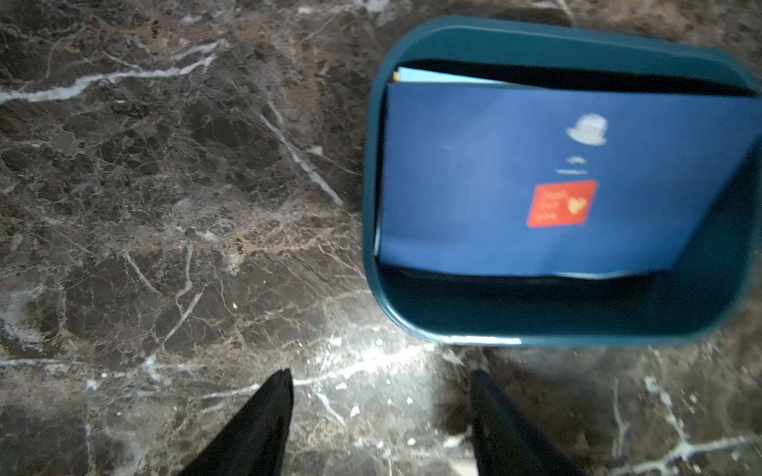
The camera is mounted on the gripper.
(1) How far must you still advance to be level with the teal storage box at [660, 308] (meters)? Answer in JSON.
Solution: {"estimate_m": 0.073}
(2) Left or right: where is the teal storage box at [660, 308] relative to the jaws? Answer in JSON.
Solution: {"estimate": "right"}
